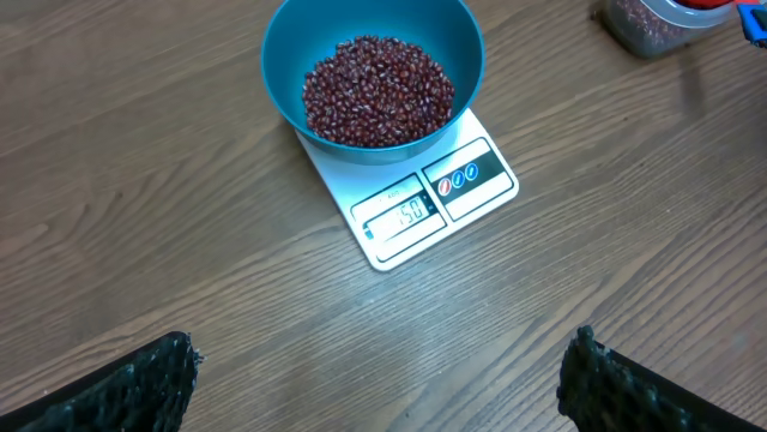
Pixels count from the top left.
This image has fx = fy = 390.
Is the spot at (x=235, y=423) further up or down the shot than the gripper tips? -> Down.
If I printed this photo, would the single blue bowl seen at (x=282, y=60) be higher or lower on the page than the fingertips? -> Higher.
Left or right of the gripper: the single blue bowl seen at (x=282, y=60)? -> Left.
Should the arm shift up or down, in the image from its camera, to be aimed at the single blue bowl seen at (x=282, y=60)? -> Up.
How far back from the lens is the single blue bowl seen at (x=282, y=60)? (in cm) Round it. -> 31 centimeters.
